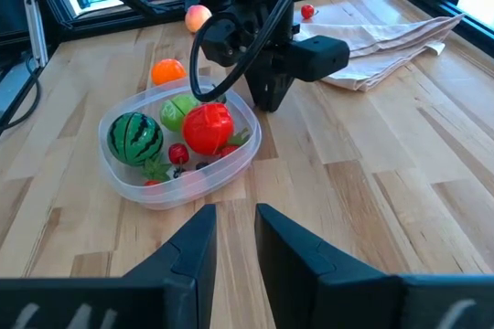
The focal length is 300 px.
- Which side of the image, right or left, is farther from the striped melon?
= right
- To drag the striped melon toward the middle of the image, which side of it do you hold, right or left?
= right
